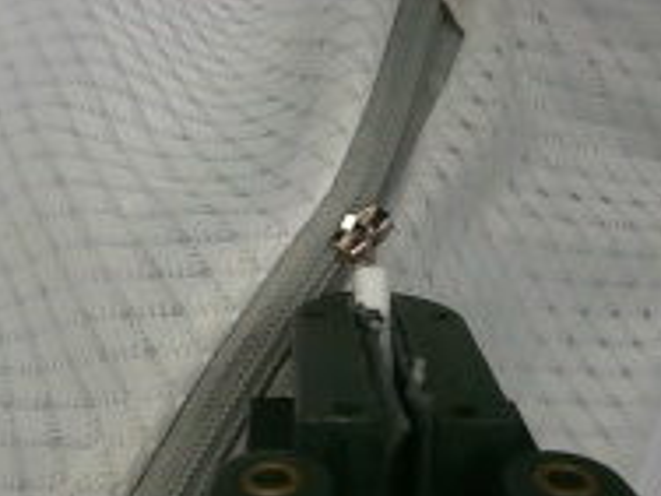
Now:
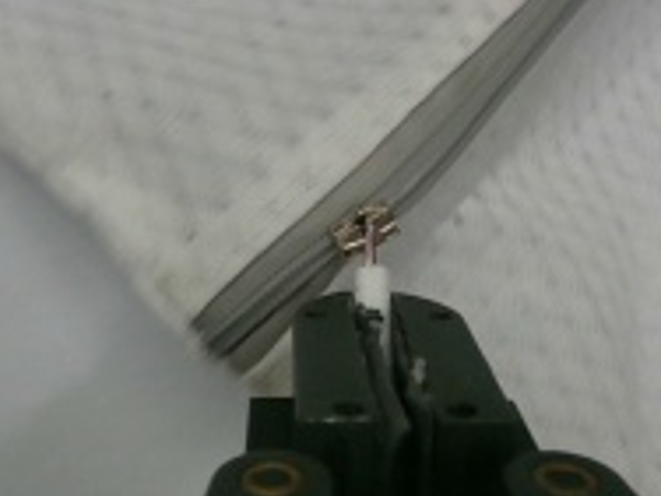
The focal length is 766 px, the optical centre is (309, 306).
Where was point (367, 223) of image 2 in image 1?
moved
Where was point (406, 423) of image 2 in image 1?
on the gripper
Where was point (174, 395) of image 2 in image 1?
out of view
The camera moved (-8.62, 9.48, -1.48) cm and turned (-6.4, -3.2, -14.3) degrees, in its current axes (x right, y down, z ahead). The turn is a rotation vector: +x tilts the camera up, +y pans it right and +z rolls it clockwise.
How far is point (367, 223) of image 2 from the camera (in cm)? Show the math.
In image 1: it moved, so can't triangulate
Depth by eye ~ 13.6 cm
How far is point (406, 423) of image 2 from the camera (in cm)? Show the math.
In image 1: it moves with the camera, so can't triangulate
Depth by eye ~ 8.5 cm
